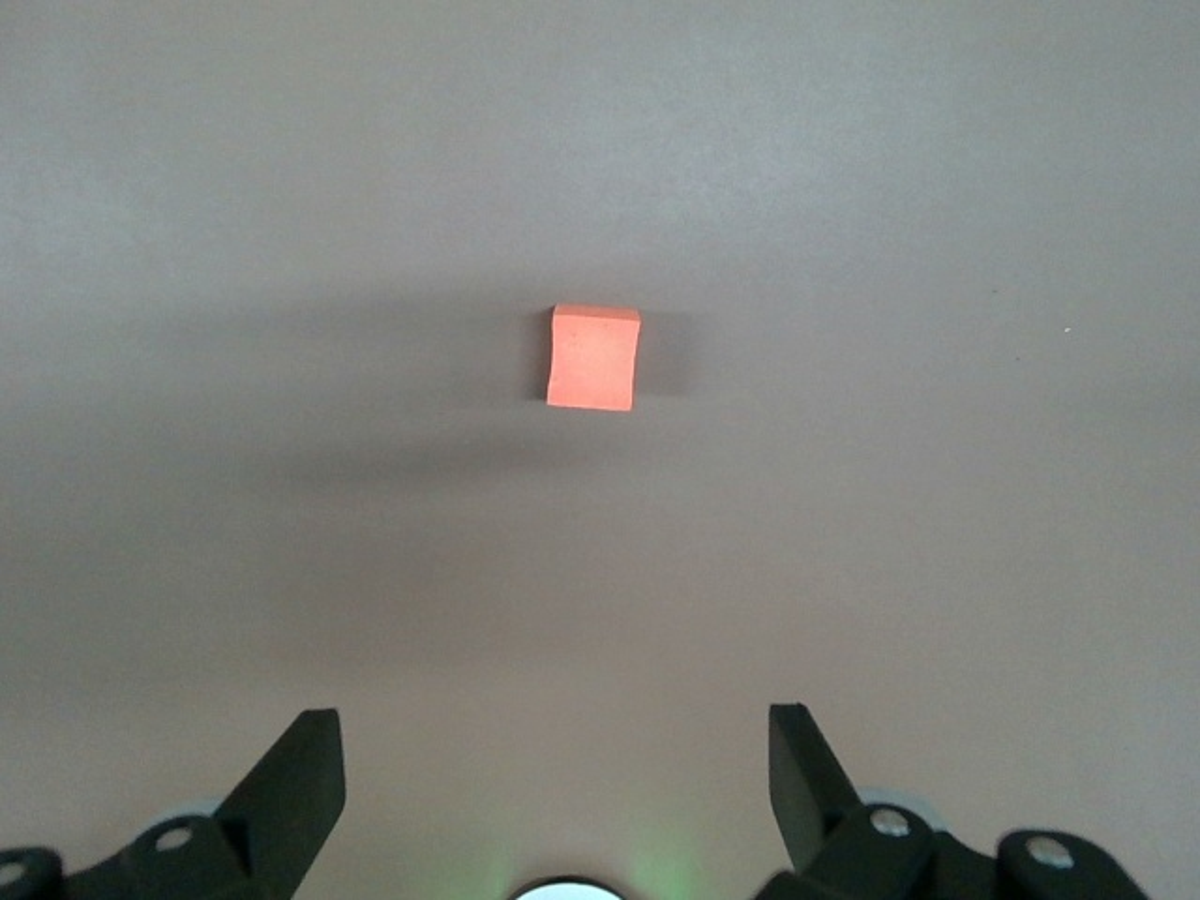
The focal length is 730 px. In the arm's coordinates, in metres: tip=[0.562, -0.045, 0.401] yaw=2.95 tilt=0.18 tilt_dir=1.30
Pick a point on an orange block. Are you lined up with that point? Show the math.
Orange block: pixel (593, 357)
Where the gripper would land: (590, 389)
Offset right in the image ≈ 0.002 m
Offset up in the image ≈ 0.022 m
Image right, in the arm's axes = (cos(yaw), sin(yaw)) = (cos(2.95), sin(2.95)) = (-0.982, 0.190)
Image up, in the arm's axes = (-sin(yaw), cos(yaw)) = (-0.190, -0.982)
Move = offset right · image right + offset up · image up = 0.002 · (-0.982, 0.190) + 0.022 · (-0.190, -0.982) = (-0.006, -0.021) m
Goal = tip + move = (0.562, -0.045) + (-0.006, -0.021) = (0.556, -0.066) m
Distance to move = √((-0.006)² + (-0.021)²) = 0.022 m
Lined up (within 0.02 m)? 0.022 ≥ 0.02, so no
